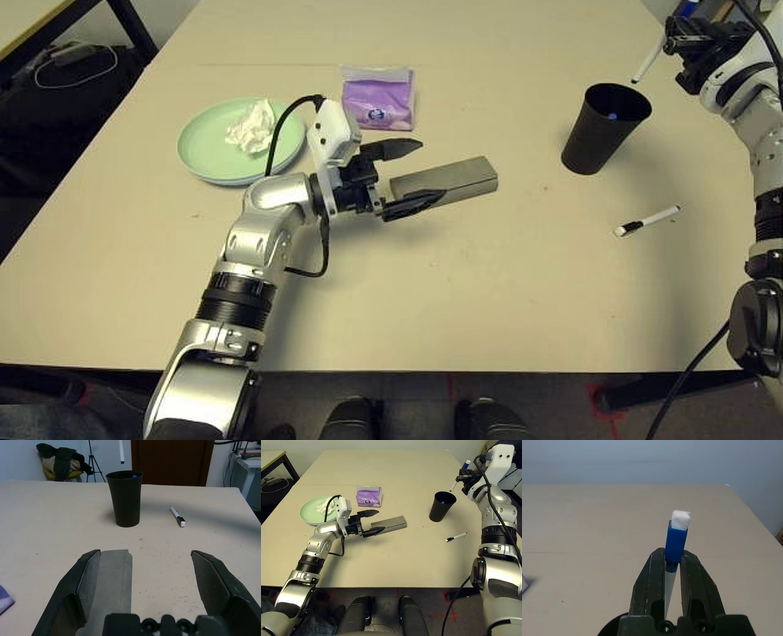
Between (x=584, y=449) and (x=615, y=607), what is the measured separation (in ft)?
4.315

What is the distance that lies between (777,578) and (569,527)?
1.964 feet

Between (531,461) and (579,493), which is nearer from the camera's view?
(579,493)

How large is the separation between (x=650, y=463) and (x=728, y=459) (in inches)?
21.78

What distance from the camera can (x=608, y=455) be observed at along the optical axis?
1.319 m

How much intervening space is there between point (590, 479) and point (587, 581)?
1230mm

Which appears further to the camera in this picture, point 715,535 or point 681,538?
point 715,535

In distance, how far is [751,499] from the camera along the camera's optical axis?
1414 millimetres

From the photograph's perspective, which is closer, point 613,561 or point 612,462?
point 613,561

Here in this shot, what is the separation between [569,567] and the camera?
0.431m

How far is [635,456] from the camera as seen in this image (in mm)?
1307

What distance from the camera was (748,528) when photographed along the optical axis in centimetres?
56.6

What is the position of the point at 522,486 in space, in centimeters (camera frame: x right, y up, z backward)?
(-75.0, 29.9, -103.8)

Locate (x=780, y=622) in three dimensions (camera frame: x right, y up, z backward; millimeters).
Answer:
(216, -143, -303)

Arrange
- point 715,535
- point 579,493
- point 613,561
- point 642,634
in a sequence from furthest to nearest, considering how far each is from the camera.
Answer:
point 579,493 > point 715,535 > point 613,561 > point 642,634

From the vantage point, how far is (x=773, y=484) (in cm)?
133.8

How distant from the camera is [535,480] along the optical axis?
1.478m

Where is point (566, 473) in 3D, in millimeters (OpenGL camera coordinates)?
(-674, 512, -1418)

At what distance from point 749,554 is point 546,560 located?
20.33 inches

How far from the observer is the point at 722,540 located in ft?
1.691

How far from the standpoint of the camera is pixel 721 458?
4.159 ft

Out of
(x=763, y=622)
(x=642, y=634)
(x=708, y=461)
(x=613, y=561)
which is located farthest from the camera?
(x=708, y=461)

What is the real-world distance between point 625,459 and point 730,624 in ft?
4.651
